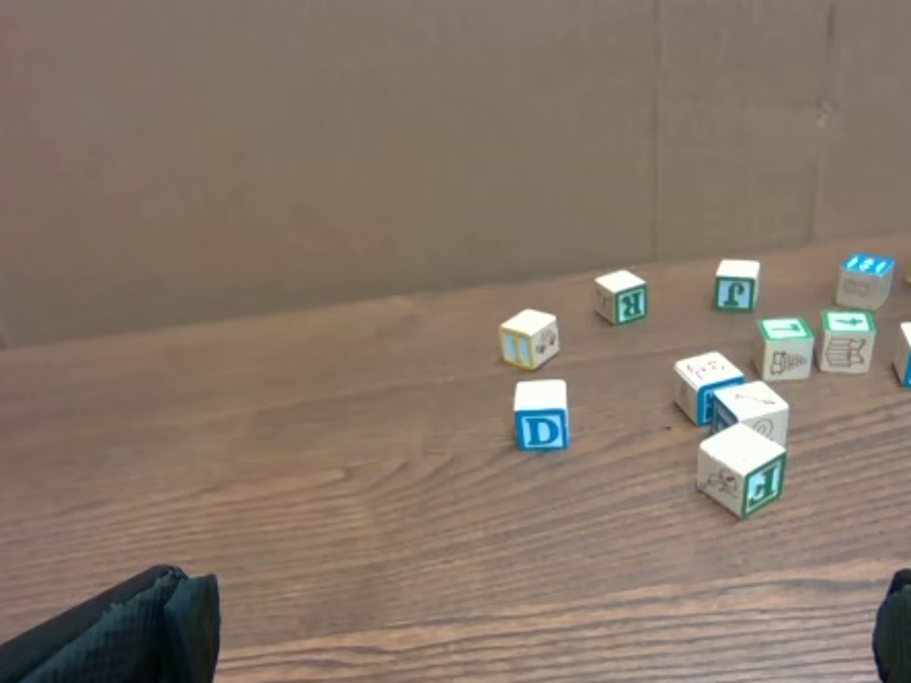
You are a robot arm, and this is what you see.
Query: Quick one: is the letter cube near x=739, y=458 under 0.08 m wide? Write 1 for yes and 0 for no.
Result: 1
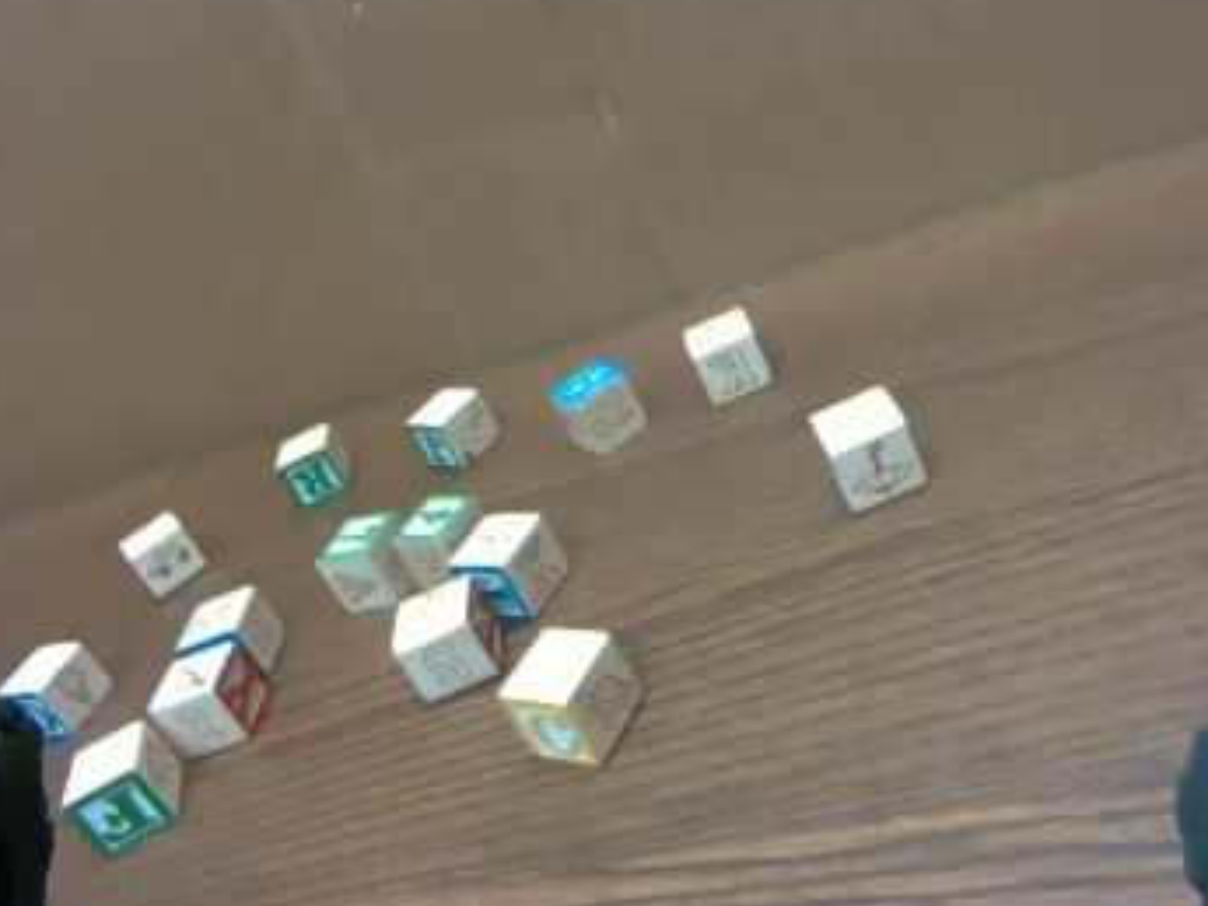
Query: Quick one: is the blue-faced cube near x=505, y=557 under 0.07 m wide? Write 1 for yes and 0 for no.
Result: 1
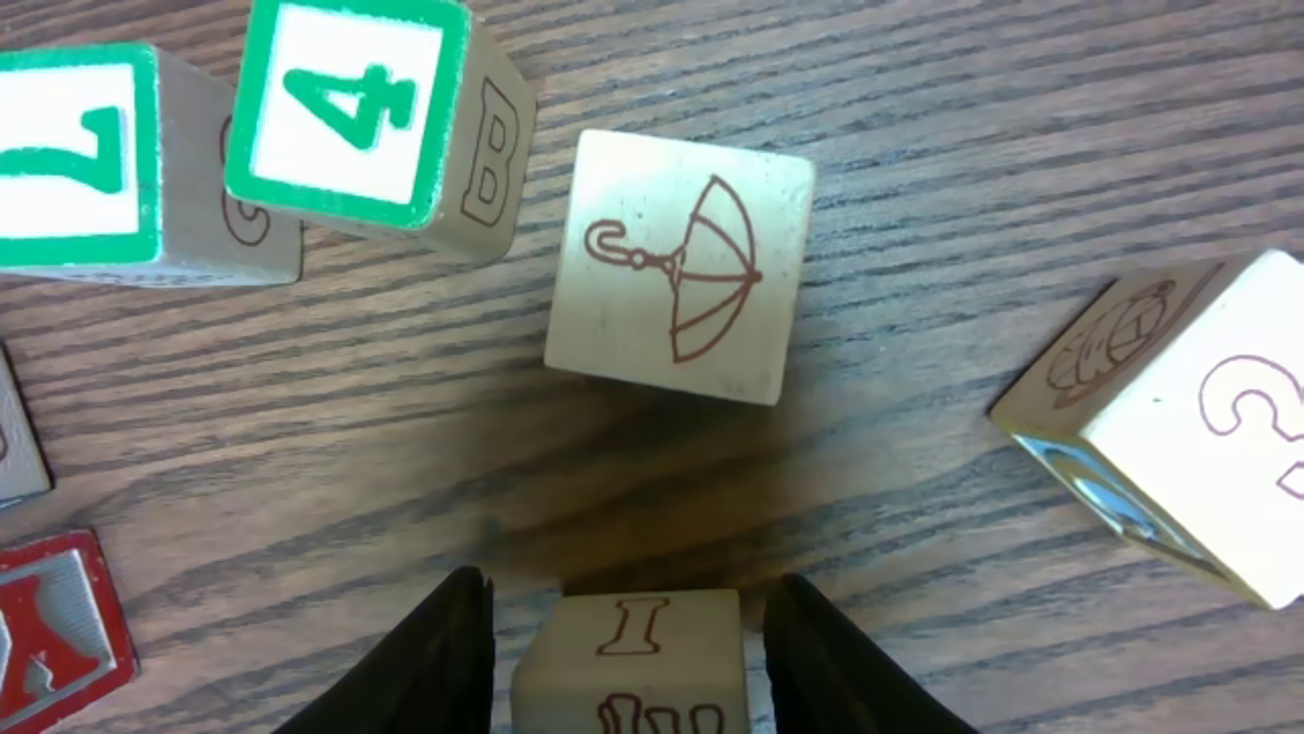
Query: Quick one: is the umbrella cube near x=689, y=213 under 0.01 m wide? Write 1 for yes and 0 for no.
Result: 0
